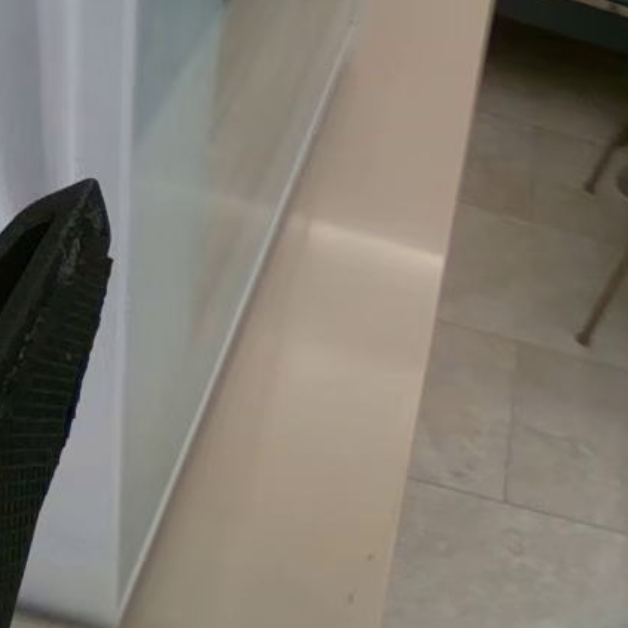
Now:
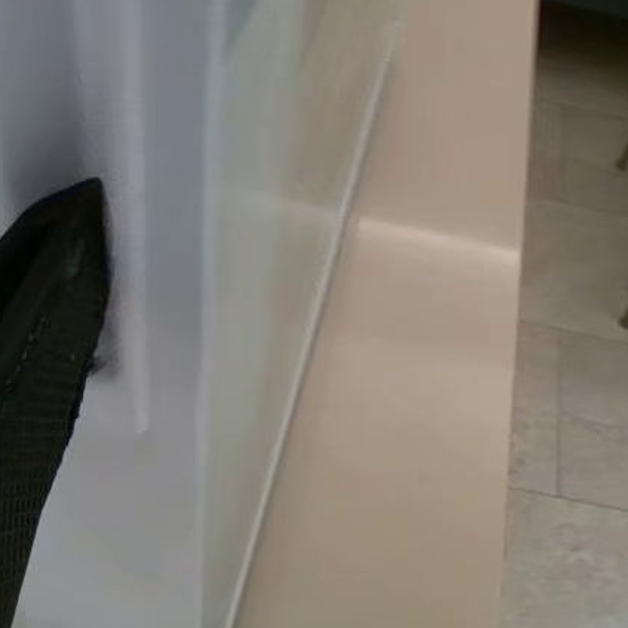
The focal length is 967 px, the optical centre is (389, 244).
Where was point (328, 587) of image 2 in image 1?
[247, 516]
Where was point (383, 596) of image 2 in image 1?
[295, 527]
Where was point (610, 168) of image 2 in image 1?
[578, 190]
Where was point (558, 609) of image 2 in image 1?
[498, 610]
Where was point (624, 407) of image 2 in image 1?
[575, 420]
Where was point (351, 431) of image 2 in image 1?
[280, 388]
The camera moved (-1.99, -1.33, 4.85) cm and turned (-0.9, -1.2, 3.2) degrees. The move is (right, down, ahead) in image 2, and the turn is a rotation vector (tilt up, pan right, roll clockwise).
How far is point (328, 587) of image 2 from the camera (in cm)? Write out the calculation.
In image 1: (247, 516)
Lens distortion: small
With the camera's turn undone = (247, 516) rotated by (0.9, 1.2, -3.2) degrees = (283, 506)
Shift in y = 506 - 587 = -81 px
Pixels from centre = 506 - 244 = 262 px
Depth = (focal length * move down - pixels from centre * move ahead) / shift = (967 * (-1.33) - 262 * 4.85) / (-81) = (-1286.11 - 1270.7) / (-81) = -2556.81 / (-81) = 31.6 cm
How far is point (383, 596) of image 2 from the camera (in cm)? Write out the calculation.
In image 1: (295, 527)
Lens distortion: small
With the camera's turn undone = (295, 527) rotated by (0.9, 1.2, -3.2) degrees = (331, 514)
Shift in y = 514 - 596 = -82 px
Pixels from centre = 514 - 244 = 270 px
Depth = (focal length * move down - pixels from centre * move ahead) / shift = (967 * (-1.33) - 270 * 4.85) / (-82) = (-1286.11 - 1309.5) / (-82) = -2595.61 / (-82) = 31.7 cm
